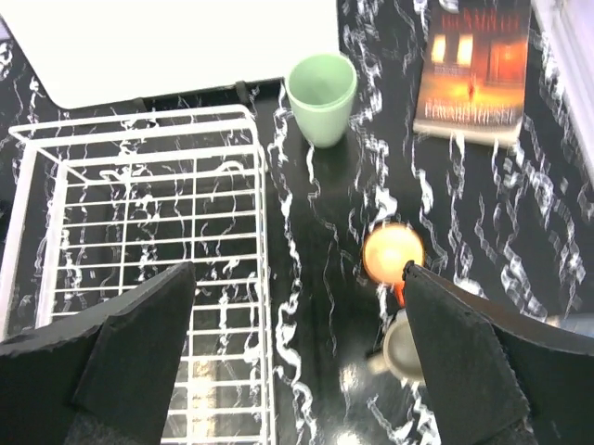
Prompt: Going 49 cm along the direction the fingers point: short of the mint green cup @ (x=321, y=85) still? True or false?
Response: false

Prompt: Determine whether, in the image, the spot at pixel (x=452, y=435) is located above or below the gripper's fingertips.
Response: below

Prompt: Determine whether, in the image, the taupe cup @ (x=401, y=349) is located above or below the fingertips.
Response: below

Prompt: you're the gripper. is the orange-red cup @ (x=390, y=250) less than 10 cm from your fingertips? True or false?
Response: false

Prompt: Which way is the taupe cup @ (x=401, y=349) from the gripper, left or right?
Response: right

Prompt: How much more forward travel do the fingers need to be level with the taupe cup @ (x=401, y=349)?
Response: roughly 7.0 cm

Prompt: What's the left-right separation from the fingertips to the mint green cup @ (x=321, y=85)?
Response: 2.9 cm right

